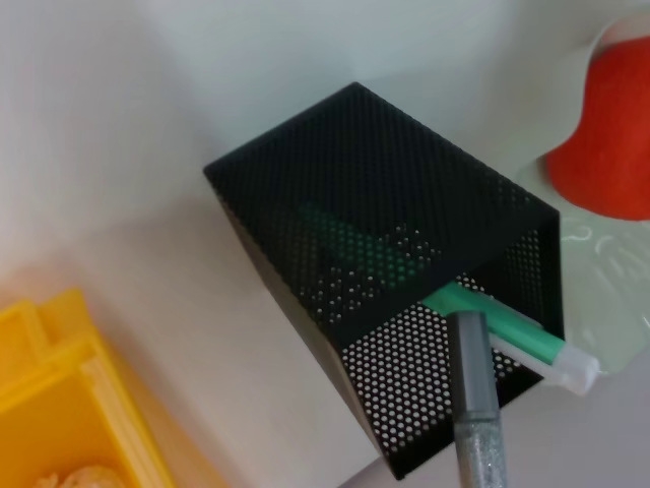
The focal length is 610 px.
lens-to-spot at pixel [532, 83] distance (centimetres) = 28.6
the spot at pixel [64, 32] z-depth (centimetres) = 18.8
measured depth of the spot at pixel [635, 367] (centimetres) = 37.5
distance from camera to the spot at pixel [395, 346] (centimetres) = 22.8
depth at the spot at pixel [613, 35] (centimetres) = 29.5
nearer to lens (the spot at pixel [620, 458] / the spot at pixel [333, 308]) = spot at pixel [333, 308]
